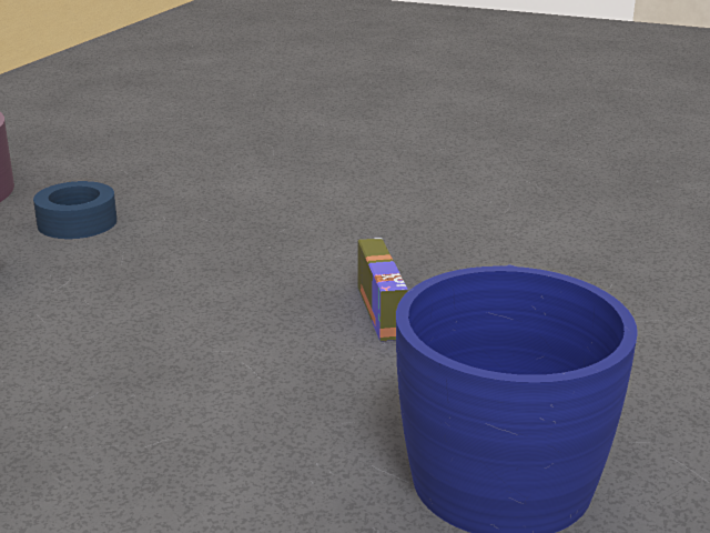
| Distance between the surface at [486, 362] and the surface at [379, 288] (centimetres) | 8.9 |
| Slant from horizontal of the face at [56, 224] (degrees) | 90 |
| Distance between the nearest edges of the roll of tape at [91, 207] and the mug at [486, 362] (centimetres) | 28.2 |
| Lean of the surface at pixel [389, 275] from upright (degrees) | 90 |
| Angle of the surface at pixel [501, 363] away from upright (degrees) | 8 |
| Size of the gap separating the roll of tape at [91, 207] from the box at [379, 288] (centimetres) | 17.6 |
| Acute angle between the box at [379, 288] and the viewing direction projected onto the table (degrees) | 11 |
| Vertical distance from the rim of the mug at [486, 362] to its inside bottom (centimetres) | 7.3 |
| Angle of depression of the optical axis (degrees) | 26 |
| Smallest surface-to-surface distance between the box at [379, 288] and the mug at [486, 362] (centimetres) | 5.4 |
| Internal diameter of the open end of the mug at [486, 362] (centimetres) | 8.2 |
